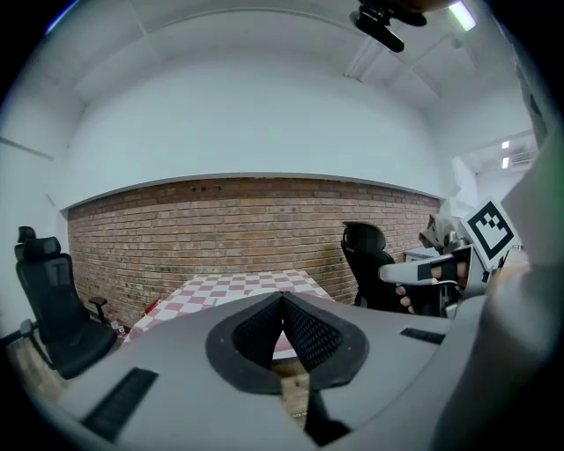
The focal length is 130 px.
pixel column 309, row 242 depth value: 98.4 cm
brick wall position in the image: column 220, row 230
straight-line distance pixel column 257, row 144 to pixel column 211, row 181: 42.2 cm
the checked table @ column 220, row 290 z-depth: 64.1 cm
